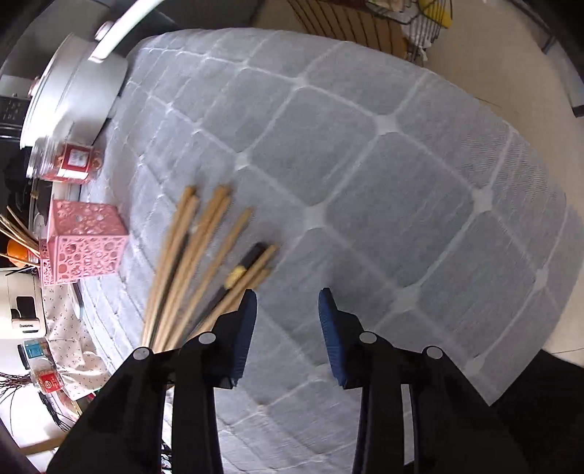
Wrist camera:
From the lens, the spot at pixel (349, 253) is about 12cm away.
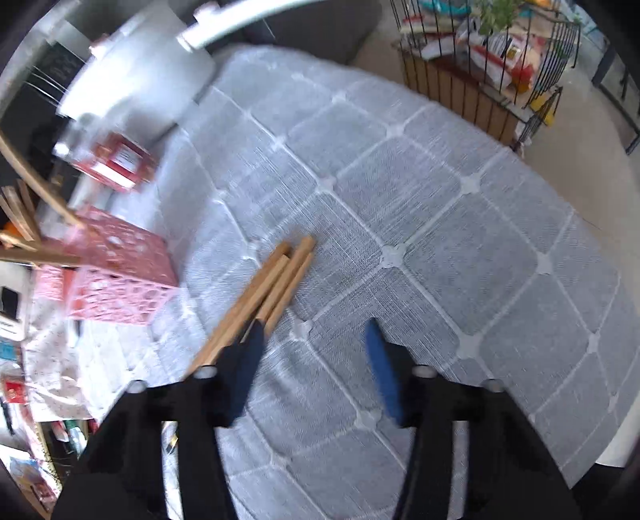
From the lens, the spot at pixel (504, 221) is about 12cm away.
